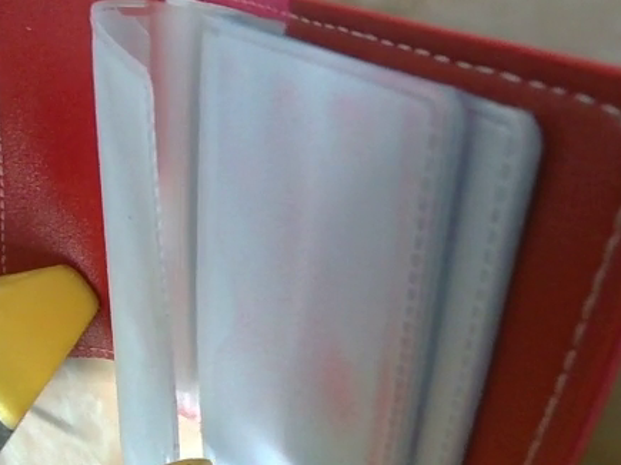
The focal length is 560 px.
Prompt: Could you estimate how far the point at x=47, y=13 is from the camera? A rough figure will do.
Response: Relative to the camera, the point at x=47, y=13 sits at a depth of 5 in.

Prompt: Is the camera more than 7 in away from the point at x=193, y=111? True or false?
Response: False.

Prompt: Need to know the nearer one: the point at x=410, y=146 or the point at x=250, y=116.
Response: Measured from the camera, the closer of the point at x=410, y=146 and the point at x=250, y=116 is the point at x=410, y=146.

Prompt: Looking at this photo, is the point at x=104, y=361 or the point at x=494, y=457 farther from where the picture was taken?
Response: When the point at x=104, y=361 and the point at x=494, y=457 are compared by camera distance, the farther is the point at x=104, y=361.

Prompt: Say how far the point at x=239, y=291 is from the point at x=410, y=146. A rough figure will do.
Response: Measured point to point, the point at x=239, y=291 and the point at x=410, y=146 are 2 in apart.

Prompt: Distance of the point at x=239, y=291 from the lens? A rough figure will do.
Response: Relative to the camera, the point at x=239, y=291 sits at a depth of 4 in.

